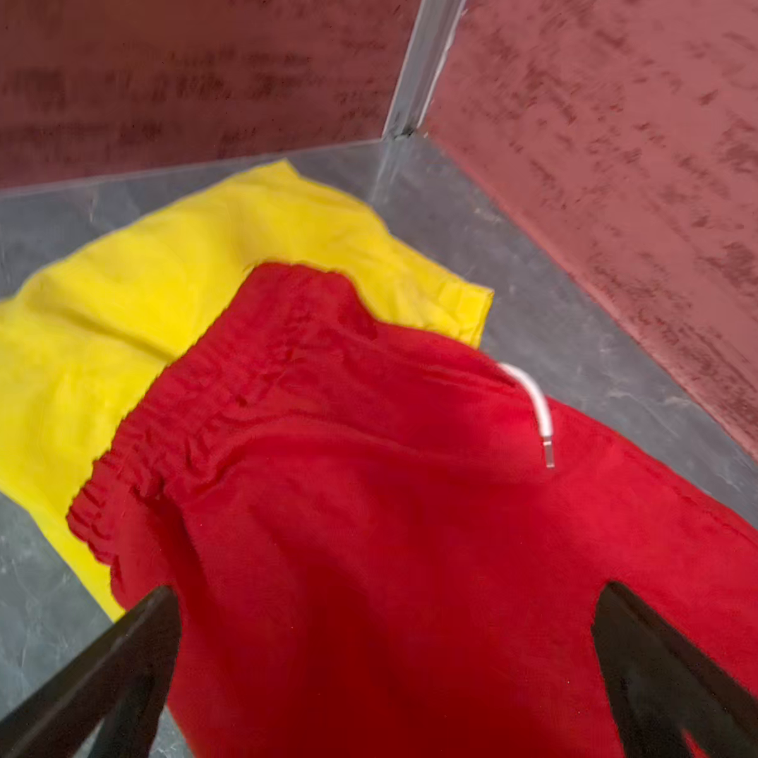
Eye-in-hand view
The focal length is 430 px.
To centre the yellow shorts at <124, 314> in view, should the wrist camera pan left or right?
Answer: Left
If I slice the image with a vertical cut through the gripper, which piece, right or left, would not contain the drawstring at <542, 410>?
Answer: Left
